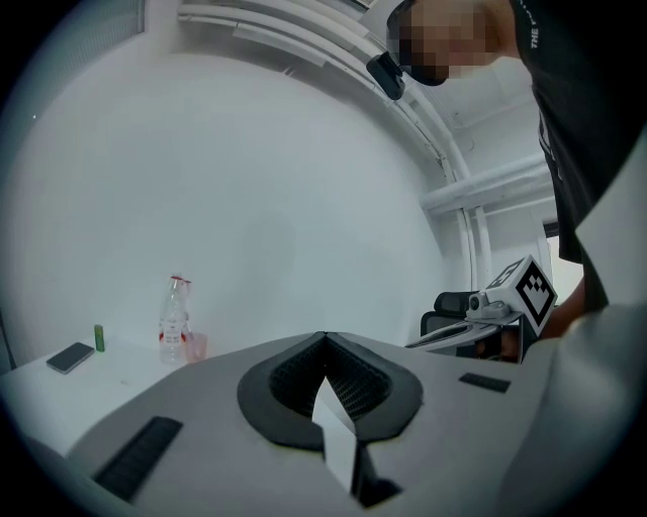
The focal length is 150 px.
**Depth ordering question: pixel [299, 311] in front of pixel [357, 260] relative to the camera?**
yep

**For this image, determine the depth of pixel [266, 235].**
0.588 meters

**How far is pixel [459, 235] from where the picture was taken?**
1.342 meters

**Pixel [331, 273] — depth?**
0.717 meters

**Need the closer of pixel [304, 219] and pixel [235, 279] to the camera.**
pixel [235, 279]

